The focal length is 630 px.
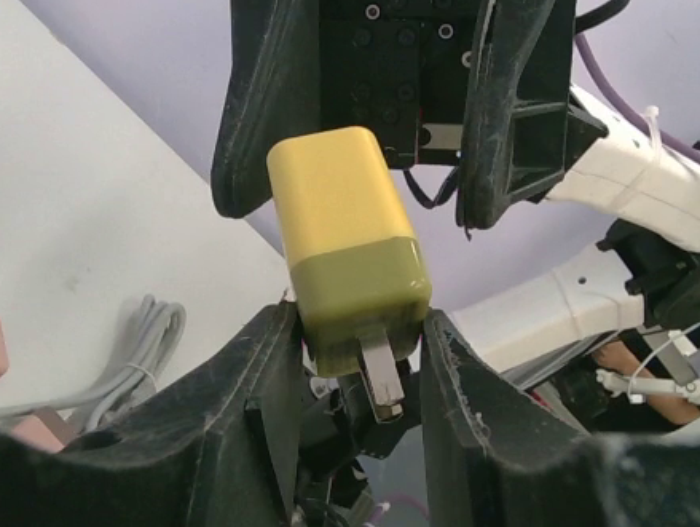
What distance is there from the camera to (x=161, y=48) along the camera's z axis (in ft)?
2.35

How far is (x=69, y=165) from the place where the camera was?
1.901ft

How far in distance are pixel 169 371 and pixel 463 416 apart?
476mm

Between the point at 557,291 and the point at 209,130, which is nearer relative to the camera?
the point at 557,291

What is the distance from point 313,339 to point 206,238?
58.5cm

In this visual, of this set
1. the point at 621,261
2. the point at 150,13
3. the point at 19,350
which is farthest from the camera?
the point at 150,13

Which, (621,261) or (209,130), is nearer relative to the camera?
(621,261)

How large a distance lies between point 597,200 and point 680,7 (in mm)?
449

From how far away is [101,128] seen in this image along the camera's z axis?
650mm

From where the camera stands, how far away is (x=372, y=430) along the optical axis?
50.3cm

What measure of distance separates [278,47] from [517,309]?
15.01 inches

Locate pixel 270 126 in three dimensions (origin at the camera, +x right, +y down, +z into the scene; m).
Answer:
(-0.021, -0.036, 0.167)

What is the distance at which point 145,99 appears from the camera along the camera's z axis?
744mm

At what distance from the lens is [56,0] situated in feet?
2.30

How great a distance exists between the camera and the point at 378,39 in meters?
0.20

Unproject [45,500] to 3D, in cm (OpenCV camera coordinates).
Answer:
(-1.6, 1.2, 3.4)

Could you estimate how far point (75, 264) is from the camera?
51.2 centimetres

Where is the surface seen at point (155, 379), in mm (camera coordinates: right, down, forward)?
(-148, 88, 488)

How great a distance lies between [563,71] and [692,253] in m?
0.32

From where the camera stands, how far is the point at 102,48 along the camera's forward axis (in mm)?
721

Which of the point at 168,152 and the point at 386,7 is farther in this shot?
the point at 168,152

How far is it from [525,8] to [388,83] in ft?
0.20

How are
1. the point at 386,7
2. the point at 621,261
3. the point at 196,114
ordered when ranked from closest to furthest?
the point at 386,7 → the point at 621,261 → the point at 196,114
